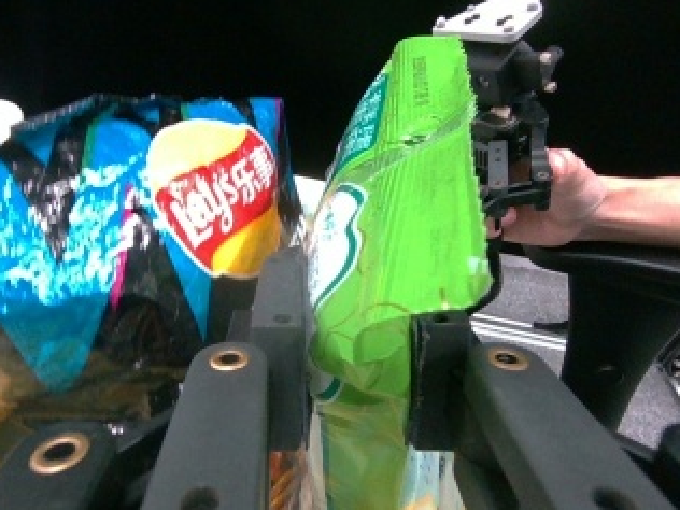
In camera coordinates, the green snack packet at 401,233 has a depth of 3 in.
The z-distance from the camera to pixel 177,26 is 44 in.
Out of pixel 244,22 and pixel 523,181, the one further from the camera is pixel 244,22.
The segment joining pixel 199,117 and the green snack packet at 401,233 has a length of 4 in.
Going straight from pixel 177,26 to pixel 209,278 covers 47 in.
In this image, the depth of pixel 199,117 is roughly 6 in.
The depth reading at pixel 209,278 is 5 in.
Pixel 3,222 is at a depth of 4 in.
